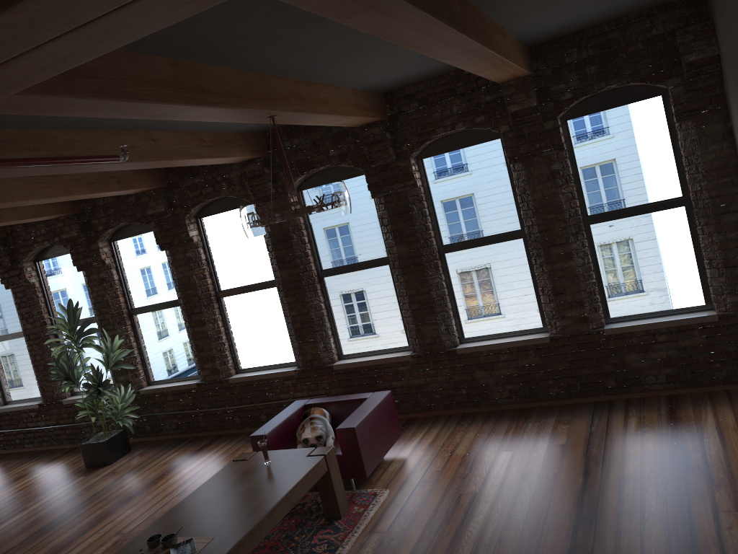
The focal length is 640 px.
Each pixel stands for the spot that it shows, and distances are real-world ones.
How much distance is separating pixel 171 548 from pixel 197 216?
454 cm

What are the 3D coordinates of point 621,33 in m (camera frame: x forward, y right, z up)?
(5.51, 2.18, 1.84)

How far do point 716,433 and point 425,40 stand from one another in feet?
12.4

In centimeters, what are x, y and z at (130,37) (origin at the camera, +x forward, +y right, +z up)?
(214, -80, 71)

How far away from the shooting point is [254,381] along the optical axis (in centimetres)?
766

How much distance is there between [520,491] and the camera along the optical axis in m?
4.77

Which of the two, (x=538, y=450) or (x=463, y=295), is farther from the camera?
(x=463, y=295)

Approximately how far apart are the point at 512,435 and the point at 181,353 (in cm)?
448

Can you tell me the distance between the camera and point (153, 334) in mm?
8398

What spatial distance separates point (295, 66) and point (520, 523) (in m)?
3.48

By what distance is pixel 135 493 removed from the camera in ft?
21.8

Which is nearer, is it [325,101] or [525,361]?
[325,101]

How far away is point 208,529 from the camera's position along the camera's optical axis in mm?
4145

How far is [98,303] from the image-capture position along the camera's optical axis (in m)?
8.46

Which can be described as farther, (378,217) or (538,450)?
(378,217)

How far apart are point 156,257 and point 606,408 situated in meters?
5.61

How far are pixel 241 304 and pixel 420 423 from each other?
2.62m

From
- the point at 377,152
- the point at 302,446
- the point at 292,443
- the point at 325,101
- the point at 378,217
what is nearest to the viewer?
the point at 325,101

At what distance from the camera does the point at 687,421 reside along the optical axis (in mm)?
5232

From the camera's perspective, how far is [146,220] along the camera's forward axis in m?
7.87

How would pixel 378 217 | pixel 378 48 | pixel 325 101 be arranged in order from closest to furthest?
1. pixel 378 48
2. pixel 325 101
3. pixel 378 217

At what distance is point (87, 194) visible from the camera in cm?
654

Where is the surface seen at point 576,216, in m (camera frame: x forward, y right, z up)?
(5.99, 1.95, 0.29)
